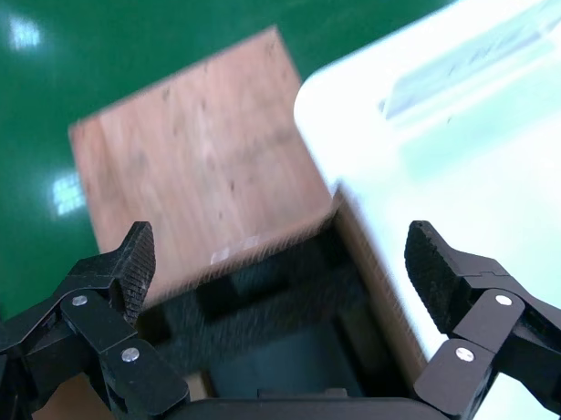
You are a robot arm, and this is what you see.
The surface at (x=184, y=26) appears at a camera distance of 0.543m.
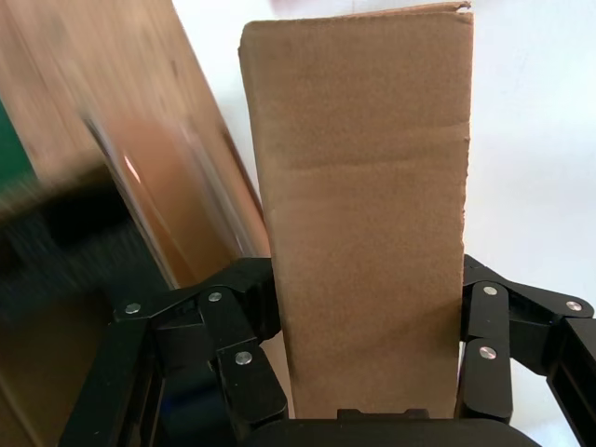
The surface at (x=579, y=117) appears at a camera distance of 0.358m.
